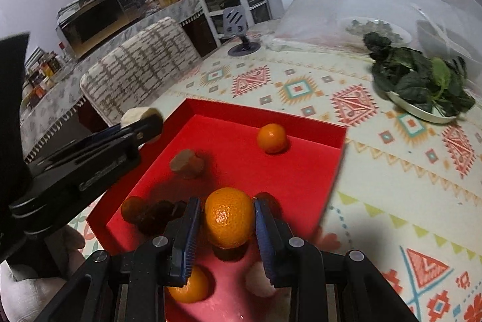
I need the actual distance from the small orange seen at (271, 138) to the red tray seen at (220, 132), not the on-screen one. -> Approx. 89 mm
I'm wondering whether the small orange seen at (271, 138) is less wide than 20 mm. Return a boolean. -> False
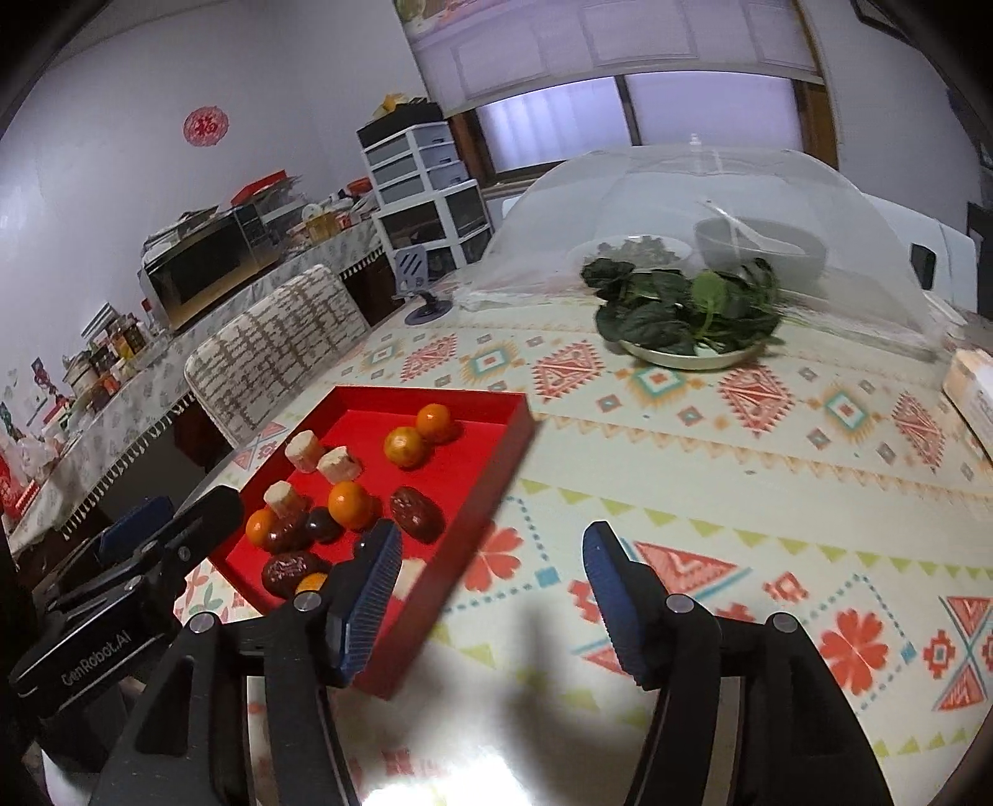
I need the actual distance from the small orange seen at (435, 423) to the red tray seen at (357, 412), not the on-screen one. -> Approx. 141 mm
